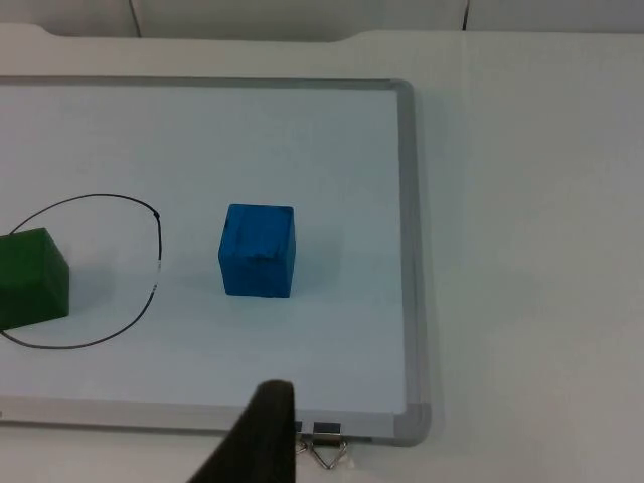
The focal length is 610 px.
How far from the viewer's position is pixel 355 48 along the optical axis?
694 millimetres

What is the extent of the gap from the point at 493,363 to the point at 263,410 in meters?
0.359

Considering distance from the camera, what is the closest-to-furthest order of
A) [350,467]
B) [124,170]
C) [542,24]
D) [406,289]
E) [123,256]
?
1. [350,467]
2. [406,289]
3. [123,256]
4. [124,170]
5. [542,24]

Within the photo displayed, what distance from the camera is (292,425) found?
101 millimetres

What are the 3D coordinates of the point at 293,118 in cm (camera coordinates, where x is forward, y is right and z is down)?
(60.7, -2.7, -13.9)

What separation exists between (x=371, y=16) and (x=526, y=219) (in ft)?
1.132

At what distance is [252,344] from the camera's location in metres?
0.444

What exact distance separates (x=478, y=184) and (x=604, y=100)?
0.599 ft

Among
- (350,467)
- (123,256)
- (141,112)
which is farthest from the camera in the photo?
(141,112)

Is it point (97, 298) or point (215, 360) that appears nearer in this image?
point (215, 360)

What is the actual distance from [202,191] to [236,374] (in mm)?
189

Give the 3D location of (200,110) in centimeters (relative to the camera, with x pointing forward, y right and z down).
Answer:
(62.0, -12.1, -15.0)

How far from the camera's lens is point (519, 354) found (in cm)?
43.6

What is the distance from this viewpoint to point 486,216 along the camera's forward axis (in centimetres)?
52.1

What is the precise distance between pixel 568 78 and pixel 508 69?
0.060 m

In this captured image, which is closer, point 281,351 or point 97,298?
point 281,351

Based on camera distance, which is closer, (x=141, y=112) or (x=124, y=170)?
(x=124, y=170)

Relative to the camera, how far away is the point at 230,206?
461mm

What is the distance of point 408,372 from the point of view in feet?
1.392

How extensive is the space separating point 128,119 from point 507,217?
0.377m

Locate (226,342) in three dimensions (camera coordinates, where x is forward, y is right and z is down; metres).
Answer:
(0.446, -0.068, 0.061)

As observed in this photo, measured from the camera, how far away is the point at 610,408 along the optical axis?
408 millimetres

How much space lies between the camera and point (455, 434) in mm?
400
